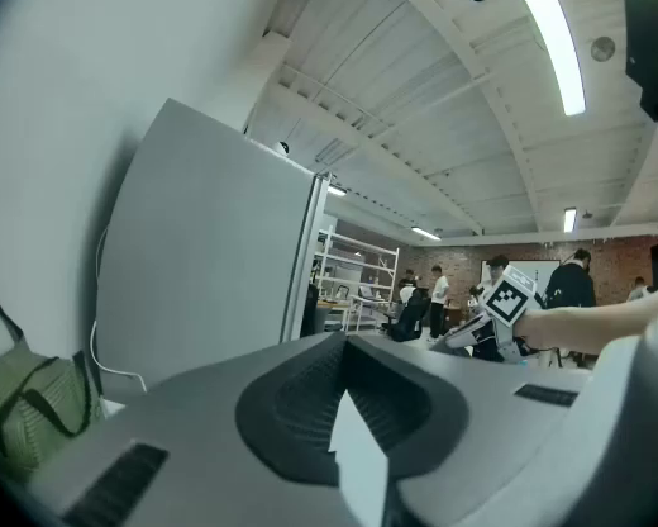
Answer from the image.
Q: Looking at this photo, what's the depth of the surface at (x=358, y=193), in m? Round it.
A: 5.4 m.
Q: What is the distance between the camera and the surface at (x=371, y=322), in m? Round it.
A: 5.9 m.
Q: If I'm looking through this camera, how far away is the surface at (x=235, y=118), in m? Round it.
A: 1.3 m.
